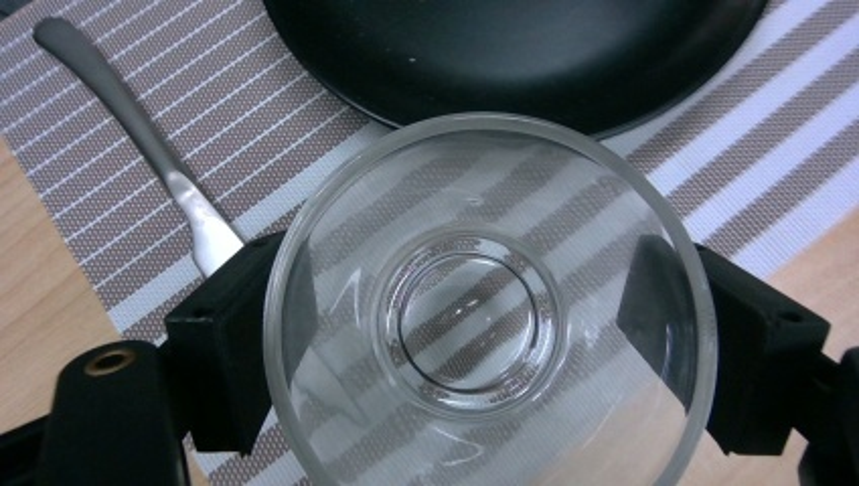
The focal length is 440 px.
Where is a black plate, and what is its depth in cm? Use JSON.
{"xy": [507, 51], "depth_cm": 18.4}
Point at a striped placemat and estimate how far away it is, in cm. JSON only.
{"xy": [770, 130], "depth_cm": 17.8}
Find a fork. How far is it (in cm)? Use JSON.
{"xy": [152, 142], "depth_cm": 18.5}
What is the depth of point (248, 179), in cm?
18.7
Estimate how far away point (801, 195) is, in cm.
17.3
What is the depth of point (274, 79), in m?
0.194
